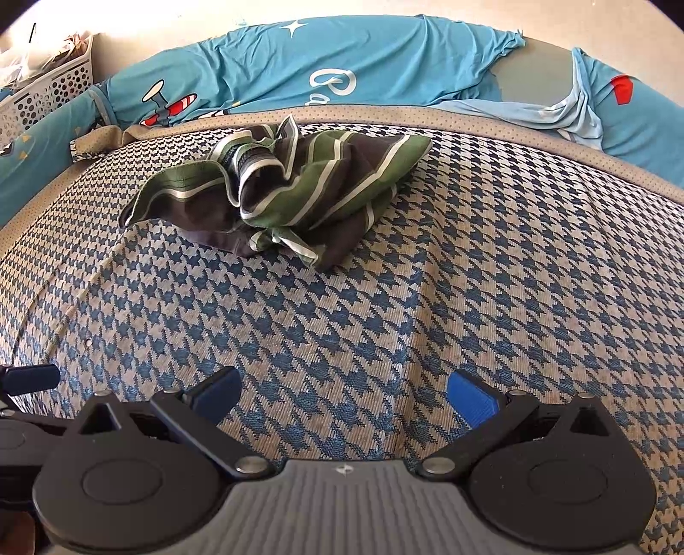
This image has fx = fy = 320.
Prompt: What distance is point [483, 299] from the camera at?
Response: Looks like 22.5 centimetres.

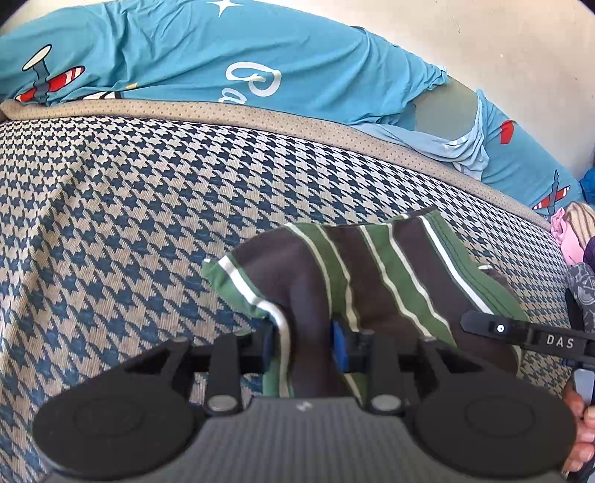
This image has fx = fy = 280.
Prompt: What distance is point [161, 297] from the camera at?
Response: Looks like 17.3 centimetres.

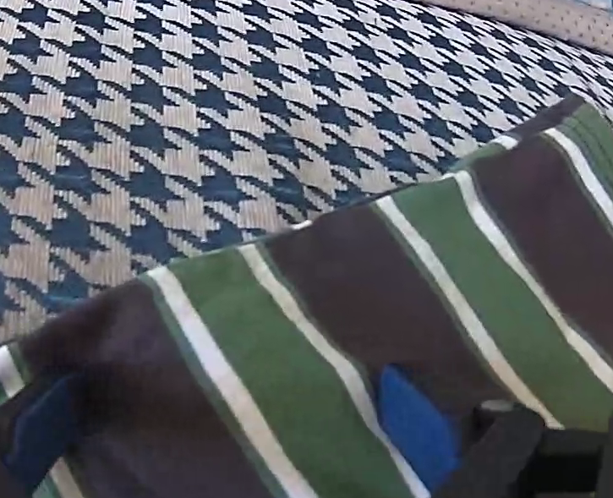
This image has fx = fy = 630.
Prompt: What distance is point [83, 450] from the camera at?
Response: Looks like 13.0 centimetres.

